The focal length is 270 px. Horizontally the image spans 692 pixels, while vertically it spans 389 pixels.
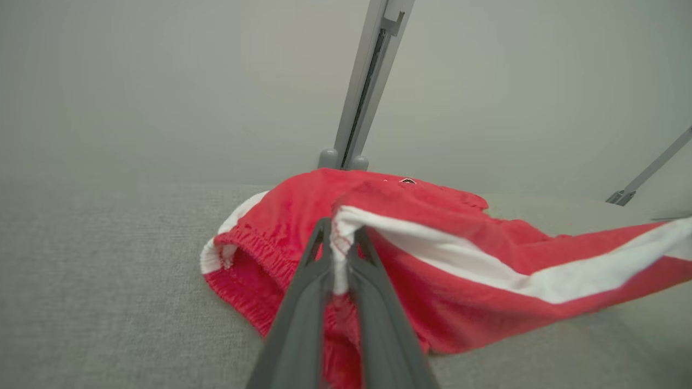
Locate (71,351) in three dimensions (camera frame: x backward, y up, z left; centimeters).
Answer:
(-11.0, -7.1, 12.4)

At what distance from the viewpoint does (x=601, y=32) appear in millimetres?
516

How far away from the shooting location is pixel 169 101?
447 mm

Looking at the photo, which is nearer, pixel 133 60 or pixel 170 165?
pixel 133 60

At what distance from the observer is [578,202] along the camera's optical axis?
442 millimetres

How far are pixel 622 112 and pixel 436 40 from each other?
24.05 inches

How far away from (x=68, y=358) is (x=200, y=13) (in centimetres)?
43.7

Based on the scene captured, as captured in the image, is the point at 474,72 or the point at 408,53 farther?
the point at 474,72

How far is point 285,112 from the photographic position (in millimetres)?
510

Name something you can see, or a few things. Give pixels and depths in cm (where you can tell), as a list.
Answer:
- garment (465, 254)
- grey post (362, 91): 50.7 cm

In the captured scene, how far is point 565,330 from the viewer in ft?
0.626

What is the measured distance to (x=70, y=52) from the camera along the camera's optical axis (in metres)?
0.367

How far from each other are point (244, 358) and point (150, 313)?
0.055 meters

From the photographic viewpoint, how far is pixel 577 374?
16.4 centimetres

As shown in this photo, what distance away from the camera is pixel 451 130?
1.994 feet

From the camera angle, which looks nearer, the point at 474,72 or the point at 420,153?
the point at 474,72

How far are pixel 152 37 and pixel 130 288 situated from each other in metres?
0.406

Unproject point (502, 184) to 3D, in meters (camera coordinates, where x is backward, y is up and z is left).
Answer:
(-0.776, 0.029, -0.457)
